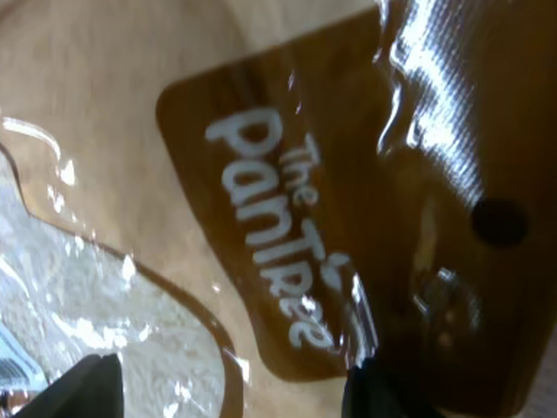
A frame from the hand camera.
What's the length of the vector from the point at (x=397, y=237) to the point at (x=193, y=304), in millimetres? Roughly 49 millimetres in a straight line.
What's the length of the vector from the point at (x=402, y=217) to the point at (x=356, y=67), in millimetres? Roughly 26 millimetres in a straight line.
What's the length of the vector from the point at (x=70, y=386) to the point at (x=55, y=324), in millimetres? Roughly 68 millimetres in a straight line.
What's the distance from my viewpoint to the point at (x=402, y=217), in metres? 0.082 metres.
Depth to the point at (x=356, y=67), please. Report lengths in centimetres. Roughly 7.4 centimetres.
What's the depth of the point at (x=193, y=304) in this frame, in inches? I'd estimate 4.2 inches.
